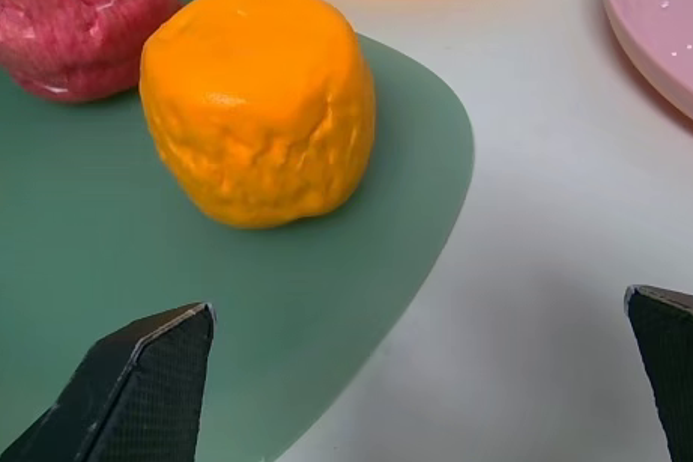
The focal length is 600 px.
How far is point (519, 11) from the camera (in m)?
0.248
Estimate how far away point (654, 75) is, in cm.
20.9
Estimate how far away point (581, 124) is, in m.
0.214
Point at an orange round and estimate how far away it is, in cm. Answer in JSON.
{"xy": [260, 103], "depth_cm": 14.8}
